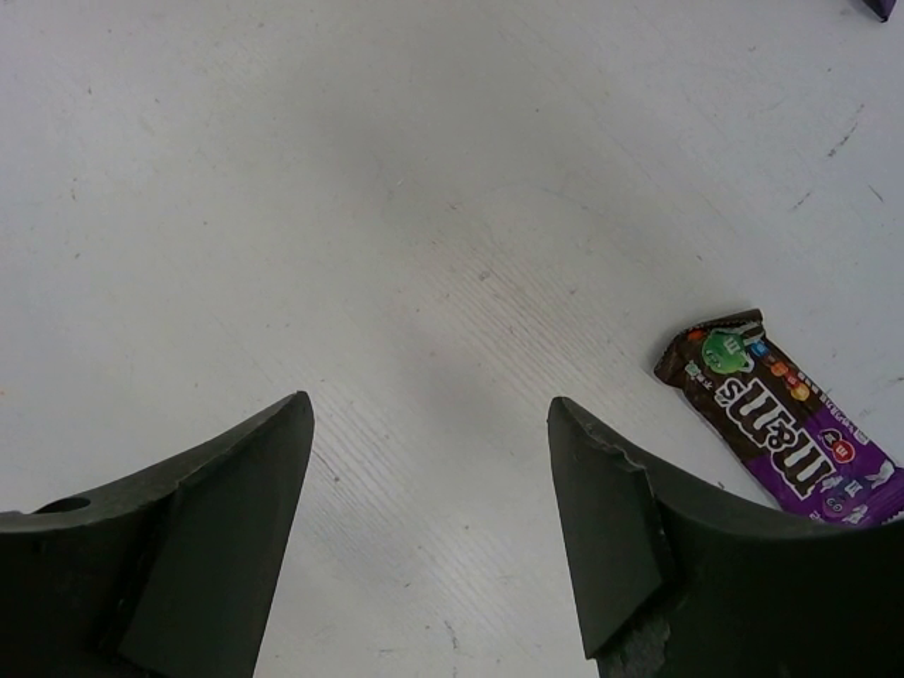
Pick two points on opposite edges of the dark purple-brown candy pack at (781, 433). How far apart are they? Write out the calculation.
True size ≈ 5.3 cm
Edges: (746, 468), (824, 393)
Apparent size = √((824 - 746)² + (468 - 393)²) = 108 px
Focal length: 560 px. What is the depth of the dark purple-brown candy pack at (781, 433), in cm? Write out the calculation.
Depth = focal length · true size / apparent size = 560 · 5.3 / 108 = 27.5 cm
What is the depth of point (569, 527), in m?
0.12
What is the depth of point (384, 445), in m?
0.29
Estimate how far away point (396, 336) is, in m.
0.29
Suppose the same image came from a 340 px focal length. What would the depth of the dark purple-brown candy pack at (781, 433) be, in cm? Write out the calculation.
Depth = focal length · true size / apparent size = 340 · 5.3 / 108 = 16.7 cm
